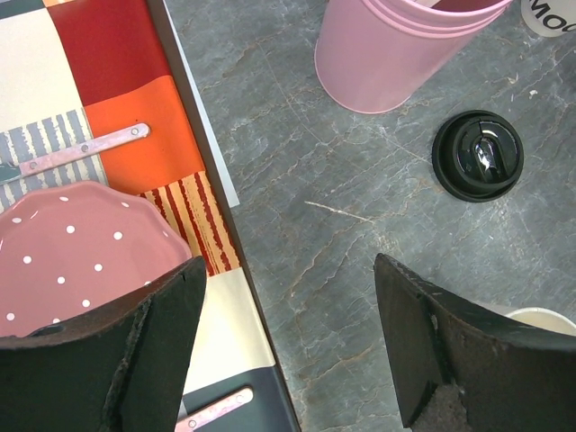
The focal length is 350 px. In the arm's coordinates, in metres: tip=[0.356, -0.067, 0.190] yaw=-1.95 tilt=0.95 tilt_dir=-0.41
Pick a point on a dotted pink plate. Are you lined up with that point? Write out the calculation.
Dotted pink plate: pixel (83, 243)
Where the gripper would land, going straight down: (283, 251)
Error right in the picture ≈ -0.176 m
Error up in the picture ≈ 0.010 m
Picture right, in the arm's axes = (cos(yaw), sin(yaw)) = (cos(-1.95), sin(-1.95)) = (-0.370, -0.929)
Picture up, in the arm's axes = (-sin(yaw), cos(yaw)) = (0.929, -0.370)
Move = error right × picture right + error up × picture up = -0.176 × (-0.370, -0.929) + 0.010 × (0.929, -0.370) = (0.074, 0.160) m
New position = tip + move = (0.356, -0.067) + (0.074, 0.160) = (0.430, 0.093) m
Distance to move = √(0.074² + 0.160²) = 0.176 m
Lined up (within 0.02 m)? 0.176 ≥ 0.02, so no
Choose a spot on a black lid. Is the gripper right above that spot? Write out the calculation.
Black lid: pixel (477, 148)
Where the gripper would land, going straight down: (283, 251)
Error right in the picture ≈ 0.179 m
Error up in the picture ≈ 0.093 m
Picture right, in the arm's axes = (cos(yaw), sin(yaw)) = (cos(-1.95), sin(-1.95)) = (-0.370, -0.929)
Picture up, in the arm's axes = (-sin(yaw), cos(yaw)) = (0.929, -0.370)
Move = error right × picture right + error up × picture up = 0.179 × (-0.370, -0.929) + 0.093 × (0.929, -0.370) = (0.020, -0.201) m
New position = tip + move = (0.356, -0.067) + (0.020, -0.201) = (0.376, -0.268) m
Distance to move = √(0.020² + (-0.201)²) = 0.202 m
Lined up (within 0.02 m)? 0.202 ≥ 0.02, so no
